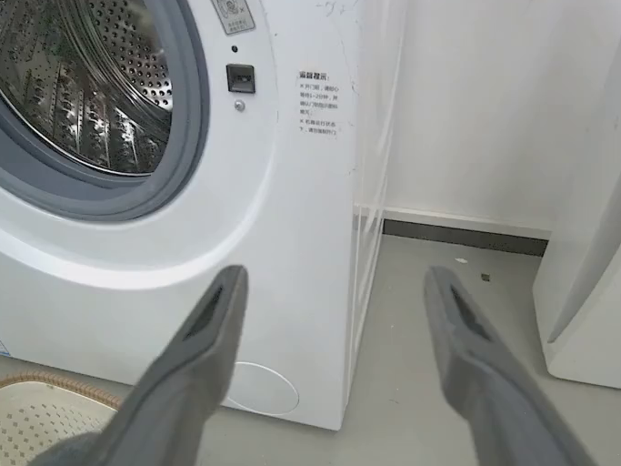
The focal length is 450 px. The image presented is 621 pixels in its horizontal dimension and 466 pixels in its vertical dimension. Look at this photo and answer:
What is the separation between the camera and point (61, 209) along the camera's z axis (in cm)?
50.7

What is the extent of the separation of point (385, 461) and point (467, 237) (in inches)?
21.47

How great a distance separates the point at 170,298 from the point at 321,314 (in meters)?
0.178

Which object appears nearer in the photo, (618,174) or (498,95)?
(618,174)

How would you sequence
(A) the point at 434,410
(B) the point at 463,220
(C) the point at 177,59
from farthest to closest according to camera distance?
(B) the point at 463,220 > (A) the point at 434,410 > (C) the point at 177,59

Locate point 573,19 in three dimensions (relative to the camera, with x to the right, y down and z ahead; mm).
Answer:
(410, -333, 688)

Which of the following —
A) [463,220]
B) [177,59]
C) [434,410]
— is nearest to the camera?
[177,59]

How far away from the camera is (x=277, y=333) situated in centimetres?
50.3

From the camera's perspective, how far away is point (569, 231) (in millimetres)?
656

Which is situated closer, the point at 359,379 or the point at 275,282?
the point at 275,282

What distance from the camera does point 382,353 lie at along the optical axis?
74.4cm

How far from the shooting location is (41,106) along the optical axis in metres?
0.572

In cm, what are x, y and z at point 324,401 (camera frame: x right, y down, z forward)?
(1.7, 21.6, 56.1)

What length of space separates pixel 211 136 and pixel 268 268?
0.449 ft

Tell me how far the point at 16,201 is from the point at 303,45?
40.0 cm

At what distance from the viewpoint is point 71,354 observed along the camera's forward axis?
65.4cm

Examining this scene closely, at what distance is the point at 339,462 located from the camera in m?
0.587

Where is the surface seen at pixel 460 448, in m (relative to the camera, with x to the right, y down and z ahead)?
(0.209, 0.301, 0.601)

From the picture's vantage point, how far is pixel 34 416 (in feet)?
1.815

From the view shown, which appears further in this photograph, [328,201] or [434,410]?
[434,410]

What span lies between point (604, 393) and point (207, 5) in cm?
75.2

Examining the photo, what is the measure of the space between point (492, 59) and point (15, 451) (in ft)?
2.987

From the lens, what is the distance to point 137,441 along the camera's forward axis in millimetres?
66
